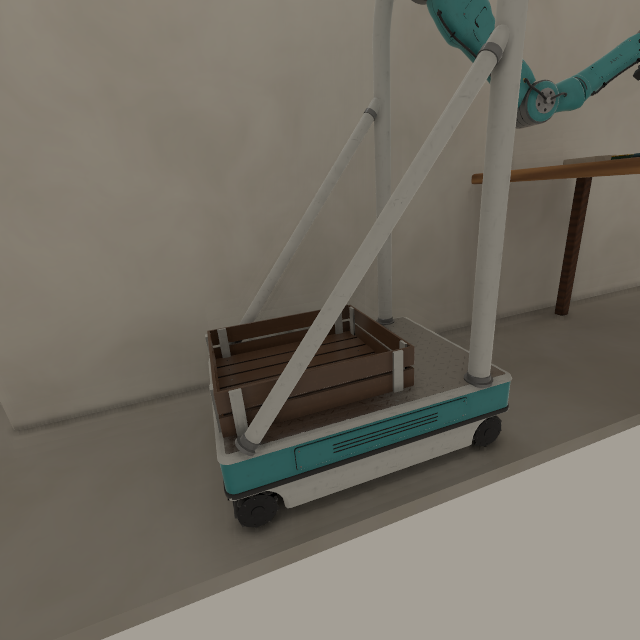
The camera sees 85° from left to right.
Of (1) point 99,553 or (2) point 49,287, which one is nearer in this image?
(1) point 99,553

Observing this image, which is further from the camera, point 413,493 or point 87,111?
point 87,111

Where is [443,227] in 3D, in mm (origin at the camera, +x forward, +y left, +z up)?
(1670, -597, 447)

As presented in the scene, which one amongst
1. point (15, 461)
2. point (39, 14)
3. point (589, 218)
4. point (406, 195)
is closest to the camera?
point (406, 195)

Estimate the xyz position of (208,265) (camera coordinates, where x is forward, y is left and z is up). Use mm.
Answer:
(1369, 442, 216)

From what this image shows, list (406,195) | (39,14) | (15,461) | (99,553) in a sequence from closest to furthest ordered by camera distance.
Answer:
(406,195), (99,553), (39,14), (15,461)

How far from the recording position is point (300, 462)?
0.807 metres

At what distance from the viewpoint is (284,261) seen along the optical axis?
3.901 ft

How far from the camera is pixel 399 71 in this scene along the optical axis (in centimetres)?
138.2

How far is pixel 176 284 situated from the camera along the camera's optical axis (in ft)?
4.434

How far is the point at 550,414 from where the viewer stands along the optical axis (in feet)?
3.807

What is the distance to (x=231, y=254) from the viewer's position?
1.385 metres

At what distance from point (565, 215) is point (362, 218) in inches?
48.52

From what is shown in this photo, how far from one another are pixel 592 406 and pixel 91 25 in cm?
201.6

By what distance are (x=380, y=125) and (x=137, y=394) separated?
1.383 meters

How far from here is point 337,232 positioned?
150.2 cm

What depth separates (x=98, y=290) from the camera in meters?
1.269

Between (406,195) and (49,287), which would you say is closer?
(406,195)

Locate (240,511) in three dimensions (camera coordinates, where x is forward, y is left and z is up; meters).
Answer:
(0.815, 0.187, -0.451)

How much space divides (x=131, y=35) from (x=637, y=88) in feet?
7.792

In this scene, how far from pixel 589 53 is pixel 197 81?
5.962 feet

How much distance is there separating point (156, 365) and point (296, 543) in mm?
934

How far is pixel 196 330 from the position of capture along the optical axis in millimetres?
1431
